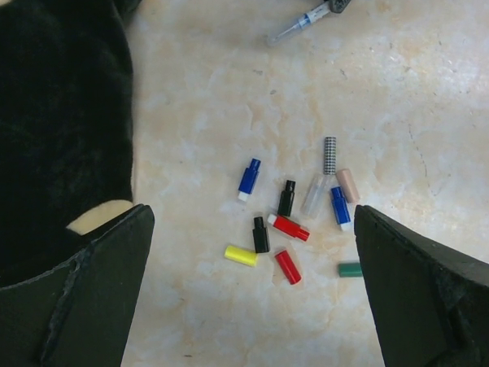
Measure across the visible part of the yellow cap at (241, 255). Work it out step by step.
Real span: about 3.0 cm
Endpoints: (226, 251), (256, 260)
Span in pixels = sqrt((256 - 226)^2 + (260 - 251)^2) = 31 px
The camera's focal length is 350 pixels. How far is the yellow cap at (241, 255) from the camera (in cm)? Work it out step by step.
Distance from the camera = focal length * real span / span in pixels = 350 * 3.0 / 31 = 33.9 cm
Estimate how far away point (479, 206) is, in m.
0.305
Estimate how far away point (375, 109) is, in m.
0.325
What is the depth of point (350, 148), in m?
0.327
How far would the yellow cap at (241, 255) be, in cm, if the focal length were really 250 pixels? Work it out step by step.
Distance from the camera = focal length * real span / span in pixels = 250 * 3.0 / 31 = 24.2 cm
